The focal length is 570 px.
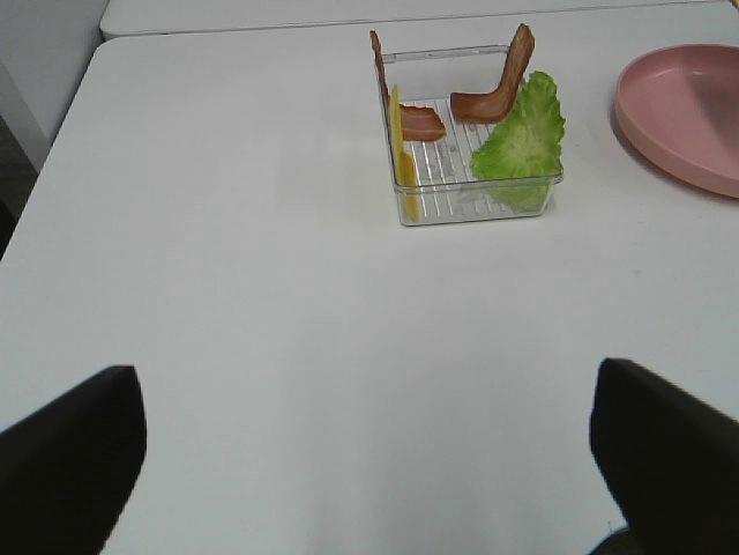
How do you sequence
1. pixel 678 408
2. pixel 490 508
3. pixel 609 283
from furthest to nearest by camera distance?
pixel 609 283, pixel 490 508, pixel 678 408

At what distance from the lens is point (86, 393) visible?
3.98 inches

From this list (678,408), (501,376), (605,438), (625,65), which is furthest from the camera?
(625,65)

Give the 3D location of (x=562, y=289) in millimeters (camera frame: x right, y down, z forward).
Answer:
(148, 29, 433)

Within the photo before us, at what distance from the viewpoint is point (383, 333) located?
41.2cm

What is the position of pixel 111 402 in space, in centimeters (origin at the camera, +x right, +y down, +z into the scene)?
(-4.7, 2.8, 10.5)

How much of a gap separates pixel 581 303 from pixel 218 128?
1.234ft

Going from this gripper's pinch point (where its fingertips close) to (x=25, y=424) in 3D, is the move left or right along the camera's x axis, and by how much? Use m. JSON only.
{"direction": "left", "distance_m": 0.054}

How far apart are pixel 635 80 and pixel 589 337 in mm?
306

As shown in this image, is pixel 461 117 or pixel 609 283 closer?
pixel 609 283

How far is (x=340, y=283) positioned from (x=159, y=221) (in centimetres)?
17.2

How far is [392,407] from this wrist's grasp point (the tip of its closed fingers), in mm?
264

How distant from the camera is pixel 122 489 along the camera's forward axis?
11.1 cm

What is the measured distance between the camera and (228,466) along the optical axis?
35.4 cm

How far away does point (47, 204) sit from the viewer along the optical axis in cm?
50.9

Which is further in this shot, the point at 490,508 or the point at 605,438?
the point at 490,508

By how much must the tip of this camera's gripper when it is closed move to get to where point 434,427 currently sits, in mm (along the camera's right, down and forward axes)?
(43, 80, 245)

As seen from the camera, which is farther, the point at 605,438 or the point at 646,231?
the point at 646,231

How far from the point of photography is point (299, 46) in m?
0.66

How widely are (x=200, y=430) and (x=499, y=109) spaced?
397 mm

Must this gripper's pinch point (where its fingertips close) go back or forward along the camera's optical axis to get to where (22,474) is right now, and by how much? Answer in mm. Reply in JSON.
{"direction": "back", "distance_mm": 40}

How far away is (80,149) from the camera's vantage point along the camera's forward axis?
556 millimetres

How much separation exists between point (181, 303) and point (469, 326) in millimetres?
217

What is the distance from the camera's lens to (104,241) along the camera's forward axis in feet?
1.57

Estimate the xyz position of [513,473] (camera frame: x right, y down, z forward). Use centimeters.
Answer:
(8.8, 13.3, 34.6)

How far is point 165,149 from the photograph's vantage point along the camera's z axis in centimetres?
55.2

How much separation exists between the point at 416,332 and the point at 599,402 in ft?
0.97
